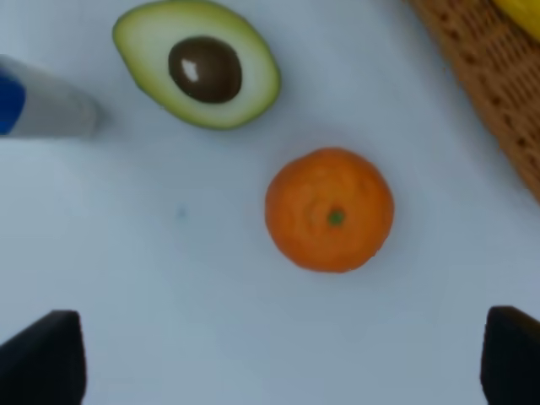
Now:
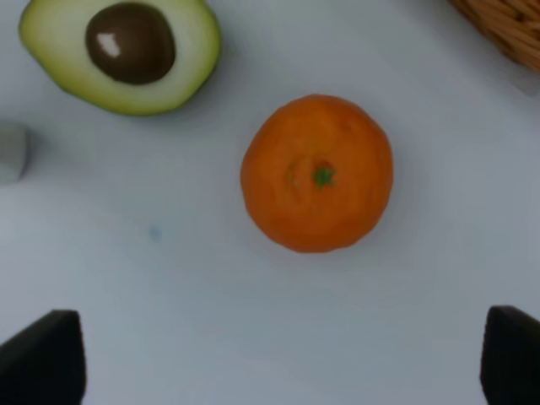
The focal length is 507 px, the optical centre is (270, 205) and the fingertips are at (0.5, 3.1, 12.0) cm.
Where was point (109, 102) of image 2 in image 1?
[175, 107]
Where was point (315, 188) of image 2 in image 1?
[328, 225]
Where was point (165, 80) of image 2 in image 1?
[226, 105]
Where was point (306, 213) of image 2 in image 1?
[316, 242]
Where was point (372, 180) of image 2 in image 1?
[372, 231]
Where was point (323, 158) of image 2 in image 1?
[339, 204]
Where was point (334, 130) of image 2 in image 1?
[353, 186]
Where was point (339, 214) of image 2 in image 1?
[340, 251]
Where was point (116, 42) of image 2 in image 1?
[196, 71]
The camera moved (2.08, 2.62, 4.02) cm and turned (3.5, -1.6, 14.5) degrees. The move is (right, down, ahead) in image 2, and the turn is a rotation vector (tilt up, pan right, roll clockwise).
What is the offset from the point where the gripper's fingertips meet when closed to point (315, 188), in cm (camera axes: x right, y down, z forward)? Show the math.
In image 1: (328, 225)
Lens distortion: small
Without the rotation = (328, 225) rotated by (-3.5, 1.6, -14.5) degrees = (350, 239)
Parallax in y = 239 − 188 = 51 px
Pixels from centre = 239 − 205 = 34 px
Depth = (focal length × move down − pixels from centre × move ahead) / parallax = (507 × 2.62 − 34 × 4.02) / 51 = (1328.34 − 136.68) / 51 = 1191.66 / 51 = 23.4 cm
Right of the camera = (x − centre x) × depth / focal length = (315 − 270) × 23.4 / 507 = 2.1 cm
Down from the camera = (y − centre y) × depth / focal length = (188 − 205) × 23.4 / 507 = -0.8 cm
Offset = (right, down, depth) − fingertips = (2.1, -0.8, 23.4) − (0.5, 3.1, 12.0) = (1.6, -3.9, 11.4) cm
Is that point where the fingertips would close? no
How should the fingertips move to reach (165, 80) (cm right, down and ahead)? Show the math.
In image 1: (226, 105)
Lens distortion: small
Without the rotation = (226, 105) rotated by (-3.5, 1.6, -14.5) degrees = (221, 149)
Parallax in y = 149 − 80 = 69 px
Pixels from centre = 149 − 205 = -56 px
Depth = (focal length × move down − pixels from centre × move ahead) / parallax = (507 × 2.62 − (-56) × 4.02) / 69 = (1328.34 − (-225.12)) / 69 = 1553.46 / 69 = 22.5 cm
Right of the camera = (x − centre x) × depth / focal length = (165 − 270) × 22.5 / 507 = -4.7 cm
Down from the camera = (y − centre y) × depth / focal length = (80 − 205) × 22.5 / 507 = -5.5 cm
Offset = (right, down, depth) − fingertips = (-4.7, -5.5, 22.5) − (0.5, 3.1, 12.0) = (-5.2, -8.6, 10.5) cm
Is that point where the fingertips would close? no
